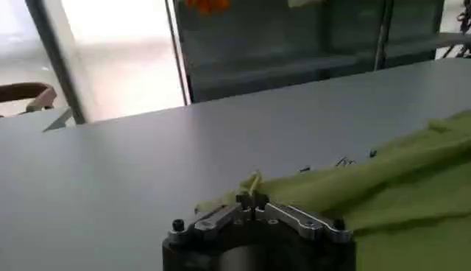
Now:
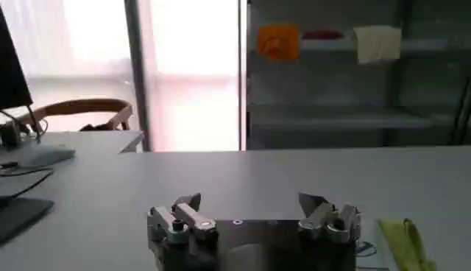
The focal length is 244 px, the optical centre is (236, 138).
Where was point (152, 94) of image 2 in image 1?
[75, 68]
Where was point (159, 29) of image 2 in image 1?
out of view
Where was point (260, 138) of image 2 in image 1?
[205, 98]
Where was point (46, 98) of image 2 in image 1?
out of view
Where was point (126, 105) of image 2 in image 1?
[45, 88]
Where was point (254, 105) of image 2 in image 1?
[193, 65]
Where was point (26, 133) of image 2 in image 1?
out of view
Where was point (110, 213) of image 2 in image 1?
[45, 191]
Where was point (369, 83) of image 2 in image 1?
[302, 29]
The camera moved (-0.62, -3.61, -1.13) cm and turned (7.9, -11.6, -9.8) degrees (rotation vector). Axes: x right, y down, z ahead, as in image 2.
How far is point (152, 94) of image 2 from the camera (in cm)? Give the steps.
Same point in image 1: (75, 68)
Lens distortion: small
Without the rotation = (75, 68) rotated by (-7.9, 11.6, 9.8) degrees = (151, 89)
Shift in y = 89 - 94 = -5 px, too small to triangulate
Estimated depth ≈ 171.0 cm
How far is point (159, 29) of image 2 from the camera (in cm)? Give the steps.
Same point in image 1: out of view, so can't triangulate
Estimated depth ≈ 158.1 cm
